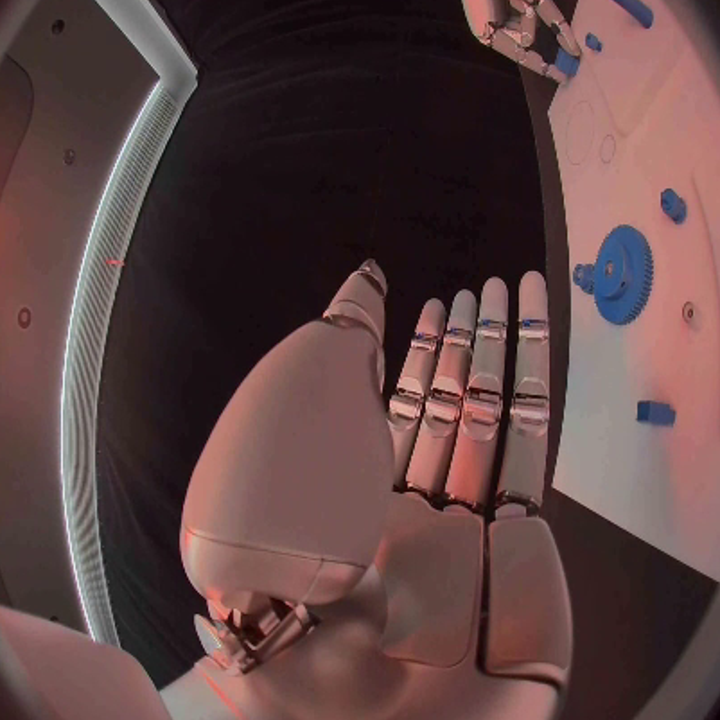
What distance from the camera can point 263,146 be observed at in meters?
0.731

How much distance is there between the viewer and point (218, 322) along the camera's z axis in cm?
69.0

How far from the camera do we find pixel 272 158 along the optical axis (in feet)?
2.342

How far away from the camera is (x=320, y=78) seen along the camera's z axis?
2.368ft

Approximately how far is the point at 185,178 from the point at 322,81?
26.66 inches

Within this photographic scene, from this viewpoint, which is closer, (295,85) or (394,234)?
(394,234)

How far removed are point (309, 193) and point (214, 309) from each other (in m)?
0.420

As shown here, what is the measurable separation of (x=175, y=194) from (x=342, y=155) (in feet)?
2.585

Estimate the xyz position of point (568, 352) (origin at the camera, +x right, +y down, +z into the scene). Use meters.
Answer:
(0.207, -0.003, 0.194)

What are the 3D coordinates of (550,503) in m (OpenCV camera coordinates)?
(0.185, 0.114, 0.183)

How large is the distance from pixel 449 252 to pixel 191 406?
858 millimetres

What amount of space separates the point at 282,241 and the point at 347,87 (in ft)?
1.840

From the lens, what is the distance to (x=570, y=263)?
0.669ft

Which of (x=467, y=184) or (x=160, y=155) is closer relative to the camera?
(x=467, y=184)

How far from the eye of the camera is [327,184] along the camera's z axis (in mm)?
660

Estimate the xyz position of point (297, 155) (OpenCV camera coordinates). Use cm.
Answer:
(-20.8, -54.7, 69.4)

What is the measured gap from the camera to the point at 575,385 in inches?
7.06

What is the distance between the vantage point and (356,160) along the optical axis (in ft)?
2.131

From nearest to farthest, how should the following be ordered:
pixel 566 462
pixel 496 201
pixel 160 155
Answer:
pixel 566 462, pixel 496 201, pixel 160 155

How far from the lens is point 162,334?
2.424ft

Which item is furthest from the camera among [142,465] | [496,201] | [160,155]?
[160,155]

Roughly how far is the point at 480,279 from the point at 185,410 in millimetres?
935

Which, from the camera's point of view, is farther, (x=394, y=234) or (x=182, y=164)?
(x=182, y=164)
